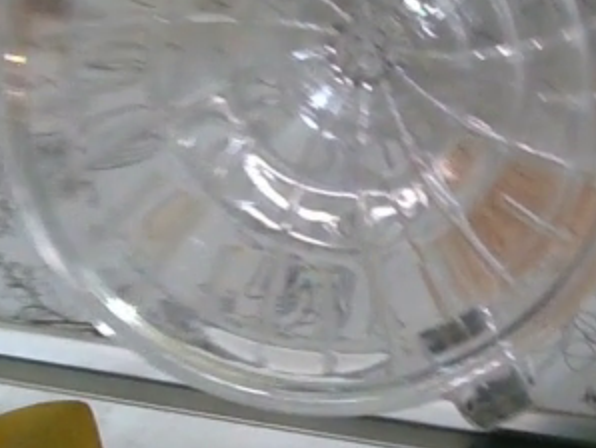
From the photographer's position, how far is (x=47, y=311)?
240mm

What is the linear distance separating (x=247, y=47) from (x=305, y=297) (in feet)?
0.240

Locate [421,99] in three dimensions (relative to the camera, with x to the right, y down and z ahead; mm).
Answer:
(33, -34, 207)

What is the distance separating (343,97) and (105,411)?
11.8cm

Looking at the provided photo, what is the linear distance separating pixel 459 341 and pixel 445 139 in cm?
5.6

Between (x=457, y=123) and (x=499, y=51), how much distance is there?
0.89 inches

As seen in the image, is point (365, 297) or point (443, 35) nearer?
point (443, 35)

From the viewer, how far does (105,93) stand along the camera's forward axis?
21.8cm

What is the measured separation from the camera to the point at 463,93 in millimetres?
205

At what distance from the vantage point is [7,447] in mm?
85

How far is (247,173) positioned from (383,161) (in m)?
0.039

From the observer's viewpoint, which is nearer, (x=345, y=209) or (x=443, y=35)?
(x=443, y=35)

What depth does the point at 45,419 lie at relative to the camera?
9.0cm

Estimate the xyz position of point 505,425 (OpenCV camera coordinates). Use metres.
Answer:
(0.060, 0.058, 0.227)

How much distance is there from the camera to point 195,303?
0.236 meters

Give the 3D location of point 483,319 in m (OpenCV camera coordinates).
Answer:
(0.052, 0.026, 0.217)

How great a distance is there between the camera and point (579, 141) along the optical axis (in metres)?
0.196

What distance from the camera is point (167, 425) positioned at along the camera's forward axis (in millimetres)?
244

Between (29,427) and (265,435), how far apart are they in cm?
15.8

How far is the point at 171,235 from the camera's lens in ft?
0.762
